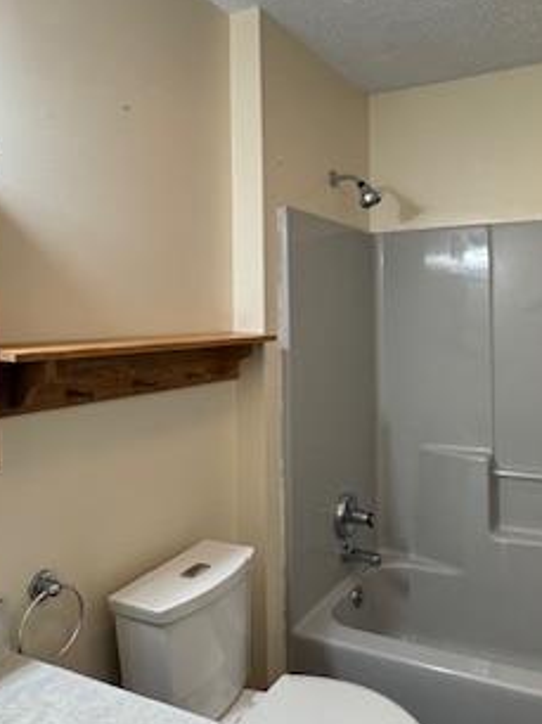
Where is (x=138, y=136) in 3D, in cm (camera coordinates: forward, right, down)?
(163, -34, -60)

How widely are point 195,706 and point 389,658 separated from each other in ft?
2.22

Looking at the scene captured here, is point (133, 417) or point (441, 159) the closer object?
point (133, 417)

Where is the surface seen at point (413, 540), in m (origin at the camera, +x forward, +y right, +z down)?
(2.59, 0.63, 0.76)

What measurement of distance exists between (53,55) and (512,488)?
215cm

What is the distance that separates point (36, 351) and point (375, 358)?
5.58 ft

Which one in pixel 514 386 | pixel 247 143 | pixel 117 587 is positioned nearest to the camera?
pixel 117 587

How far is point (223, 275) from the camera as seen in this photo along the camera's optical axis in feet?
6.40

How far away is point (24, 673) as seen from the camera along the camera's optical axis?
129cm

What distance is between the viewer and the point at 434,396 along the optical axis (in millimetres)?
2540

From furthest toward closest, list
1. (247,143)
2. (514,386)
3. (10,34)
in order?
1. (514,386)
2. (247,143)
3. (10,34)

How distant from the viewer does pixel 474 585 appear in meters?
2.42

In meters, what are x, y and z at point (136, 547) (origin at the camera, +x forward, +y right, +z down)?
(1.65, -0.33, 0.47)

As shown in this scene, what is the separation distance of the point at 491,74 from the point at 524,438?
1486mm

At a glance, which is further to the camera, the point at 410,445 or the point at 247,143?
the point at 410,445

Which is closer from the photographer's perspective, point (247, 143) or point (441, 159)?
point (247, 143)

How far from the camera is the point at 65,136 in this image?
144 cm

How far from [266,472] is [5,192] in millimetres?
1089

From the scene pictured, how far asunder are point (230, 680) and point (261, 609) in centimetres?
37

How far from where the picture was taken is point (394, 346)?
2633mm

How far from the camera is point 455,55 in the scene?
2154 millimetres

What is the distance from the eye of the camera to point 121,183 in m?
1.58

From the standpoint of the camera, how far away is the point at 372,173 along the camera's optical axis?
2626 mm
